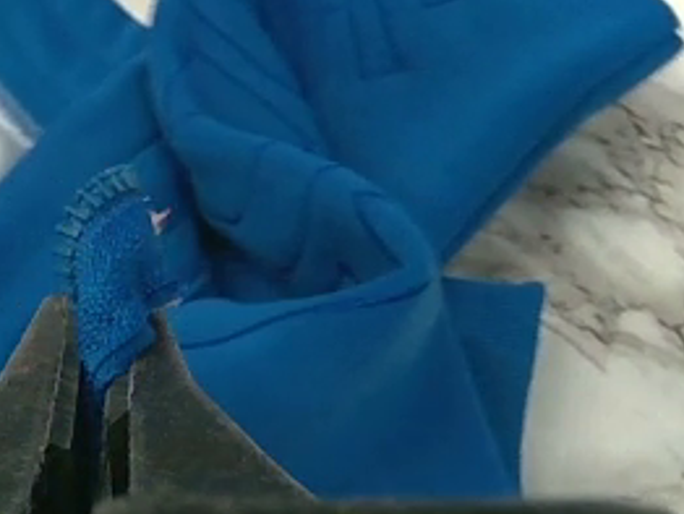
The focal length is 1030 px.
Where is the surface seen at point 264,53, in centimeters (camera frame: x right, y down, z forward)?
(-2.6, -6.8, 33.9)

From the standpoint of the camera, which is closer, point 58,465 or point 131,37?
point 58,465

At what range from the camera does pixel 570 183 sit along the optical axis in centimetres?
37.3

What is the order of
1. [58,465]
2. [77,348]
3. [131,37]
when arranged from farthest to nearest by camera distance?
[131,37], [77,348], [58,465]

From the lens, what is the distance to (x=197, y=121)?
0.301m

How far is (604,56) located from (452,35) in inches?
2.01

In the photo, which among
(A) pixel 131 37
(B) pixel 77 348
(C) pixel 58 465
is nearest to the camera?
(C) pixel 58 465

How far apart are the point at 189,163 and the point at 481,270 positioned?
116 mm

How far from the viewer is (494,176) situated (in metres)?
0.327

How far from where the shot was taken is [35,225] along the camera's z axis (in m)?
0.307

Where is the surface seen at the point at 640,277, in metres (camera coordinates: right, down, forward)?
(0.096, 0.006, 0.357)

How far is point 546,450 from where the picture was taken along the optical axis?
13.33 inches

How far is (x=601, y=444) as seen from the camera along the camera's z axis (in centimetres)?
33.7

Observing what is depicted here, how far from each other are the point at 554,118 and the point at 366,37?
0.251 feet

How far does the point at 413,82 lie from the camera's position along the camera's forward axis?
358 mm

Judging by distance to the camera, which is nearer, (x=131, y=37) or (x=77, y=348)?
(x=77, y=348)

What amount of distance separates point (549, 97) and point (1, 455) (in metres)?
0.273

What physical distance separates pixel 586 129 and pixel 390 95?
0.073 metres

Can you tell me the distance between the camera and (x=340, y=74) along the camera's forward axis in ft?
1.196

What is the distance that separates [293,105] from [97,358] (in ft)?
0.756

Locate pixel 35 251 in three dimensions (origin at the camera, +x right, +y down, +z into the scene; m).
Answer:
(-0.094, -0.001, 0.307)

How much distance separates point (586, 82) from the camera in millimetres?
336
